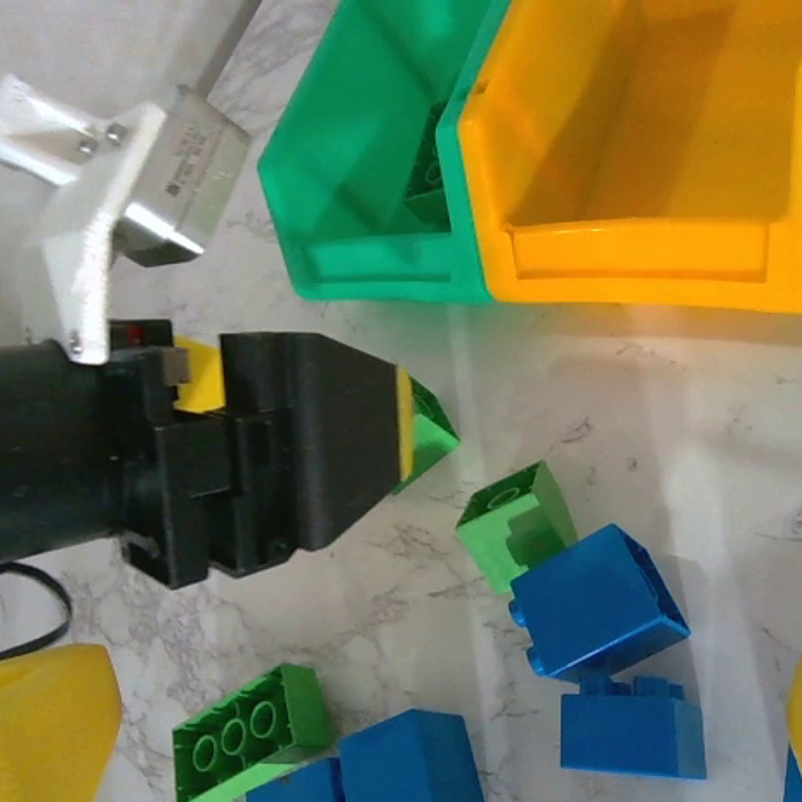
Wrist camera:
**Question:** How deep is the green lego at pixel (269,728) relative to the fingertips, in the gripper's pointing direction? Measure in mm.
**Answer:** It's 120 mm.

**Question:** How far am I from the blue brick at pixel (598,611), measured at the fingertips? Measure in mm.
**Answer:** Distance is 113 mm.

**Question:** distance gripper fingertips→the yellow bin at pixel (648,139)? Measure in mm.
**Answer:** 270 mm, roughly.

**Question:** Side offset from my fingertips to the green lego at pixel (269,728)? Measure in mm.
**Answer:** Approximately 72 mm left.

**Question:** As viewed from the wrist camera, by how much is the green lego at pixel (269,728) above or below the gripper's line? Measure in mm.
**Answer:** Roughly 146 mm down.

